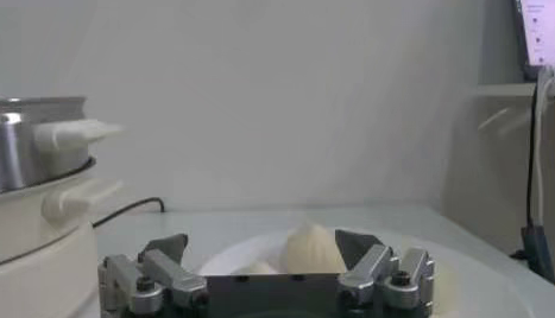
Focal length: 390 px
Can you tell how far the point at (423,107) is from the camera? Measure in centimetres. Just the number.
76.1
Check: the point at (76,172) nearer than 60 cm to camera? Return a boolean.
True
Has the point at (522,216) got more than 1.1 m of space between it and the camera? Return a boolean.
False
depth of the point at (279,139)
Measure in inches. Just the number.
29.1
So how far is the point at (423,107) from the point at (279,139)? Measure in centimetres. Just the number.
28.1
